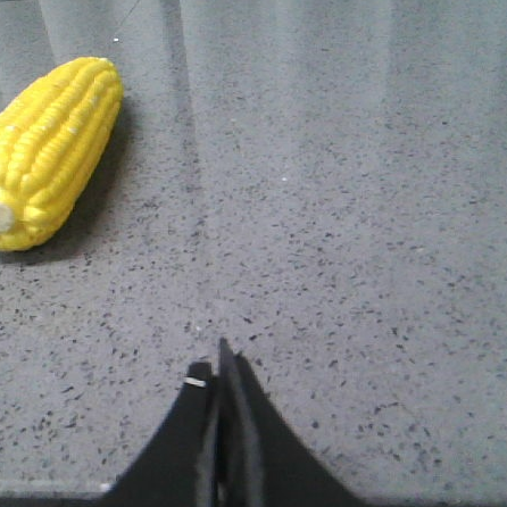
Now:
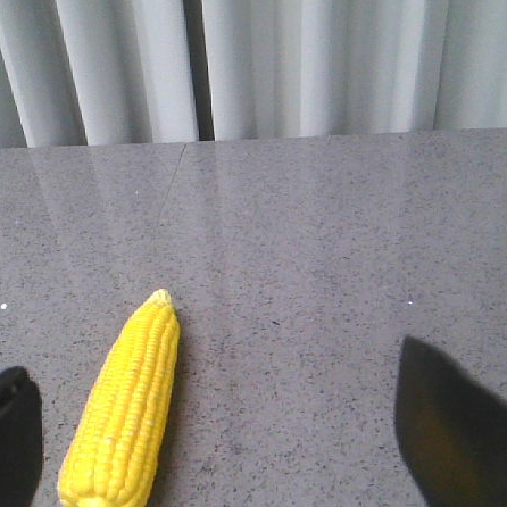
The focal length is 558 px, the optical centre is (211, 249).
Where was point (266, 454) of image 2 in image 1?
[224, 189]
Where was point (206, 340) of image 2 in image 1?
[157, 115]
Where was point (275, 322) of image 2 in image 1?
[240, 97]
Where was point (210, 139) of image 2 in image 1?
out of view
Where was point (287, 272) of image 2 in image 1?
[255, 64]
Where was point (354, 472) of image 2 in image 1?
[330, 195]
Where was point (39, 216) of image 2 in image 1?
out of view
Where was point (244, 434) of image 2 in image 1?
[198, 177]
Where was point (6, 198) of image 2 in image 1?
out of view
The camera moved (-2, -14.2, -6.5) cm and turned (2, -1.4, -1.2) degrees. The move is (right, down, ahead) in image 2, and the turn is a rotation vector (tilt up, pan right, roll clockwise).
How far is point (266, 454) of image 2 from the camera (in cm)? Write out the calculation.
In image 1: (224, 189)
Lens distortion: small
With the camera's turn undone = (224, 189) rotated by (-2, 1.4, 1.2) degrees = (239, 209)
Disparity in y = 209 - 454 = -245 px
Pixels from centre = 209 - 249 = -40 px
Depth = (focal length * move down - pixels from centre * move ahead) / disparity = (558 * (-14.2) - (-40) * (-6.5)) / (-245) = (-7923.6 - 260) / (-245) = -8183.6 / (-245) = 33.4 cm
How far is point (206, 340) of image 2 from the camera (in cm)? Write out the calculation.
In image 1: (157, 115)
Lens distortion: small
With the camera's turn undone = (157, 115) rotated by (-2, 1.4, 1.2) degrees = (174, 135)
Disparity in y = 135 - 340 = -205 px
Pixels from centre = 135 - 249 = -114 px
Depth = (focal length * move down - pixels from centre * move ahead) / disparity = (558 * (-14.2) - (-114) * (-6.5)) / (-205) = (-7923.6 - 741) / (-205) = -8664.6 / (-205) = 42.3 cm
